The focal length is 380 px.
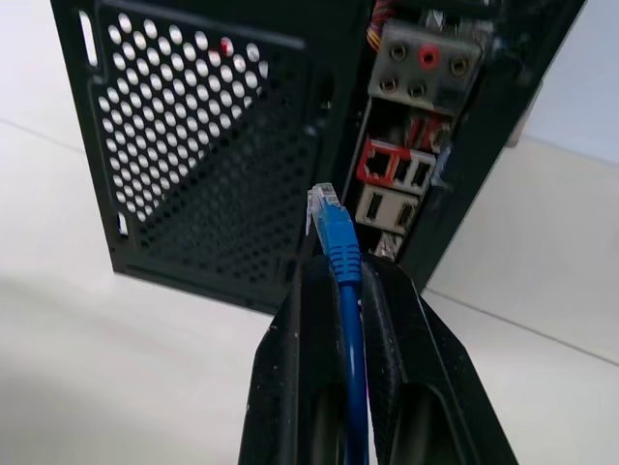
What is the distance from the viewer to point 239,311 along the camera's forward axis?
0.830 ft

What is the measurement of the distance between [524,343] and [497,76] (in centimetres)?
20.3

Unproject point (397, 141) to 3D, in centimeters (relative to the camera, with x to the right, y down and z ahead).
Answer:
(4.1, -4.0, 17.0)

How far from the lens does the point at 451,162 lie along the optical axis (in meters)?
0.163

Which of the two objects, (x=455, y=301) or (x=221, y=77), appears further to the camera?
(x=455, y=301)

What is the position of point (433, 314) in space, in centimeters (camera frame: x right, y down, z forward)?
(2.4, 1.5, 7.0)

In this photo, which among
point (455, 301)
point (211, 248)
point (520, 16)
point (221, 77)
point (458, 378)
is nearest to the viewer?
point (458, 378)

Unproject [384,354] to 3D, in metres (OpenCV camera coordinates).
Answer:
(0.013, 0.021, 0.064)

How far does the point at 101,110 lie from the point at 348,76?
0.394ft

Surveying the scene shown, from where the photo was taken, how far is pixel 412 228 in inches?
7.49

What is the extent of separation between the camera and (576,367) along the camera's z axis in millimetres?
256

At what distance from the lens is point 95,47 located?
164mm

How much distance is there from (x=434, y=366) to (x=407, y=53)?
0.124 meters

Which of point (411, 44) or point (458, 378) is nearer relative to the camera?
point (458, 378)

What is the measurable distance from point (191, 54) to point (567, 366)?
29.6 cm

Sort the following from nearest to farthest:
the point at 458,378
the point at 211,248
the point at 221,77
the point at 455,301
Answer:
1. the point at 458,378
2. the point at 221,77
3. the point at 211,248
4. the point at 455,301

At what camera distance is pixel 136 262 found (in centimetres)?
24.4

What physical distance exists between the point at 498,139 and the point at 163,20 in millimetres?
141

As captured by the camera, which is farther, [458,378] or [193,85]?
[193,85]

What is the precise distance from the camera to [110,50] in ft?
0.536

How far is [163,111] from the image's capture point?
0.573 feet

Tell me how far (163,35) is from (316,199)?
3.80 inches

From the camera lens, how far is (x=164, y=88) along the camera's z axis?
16.8cm
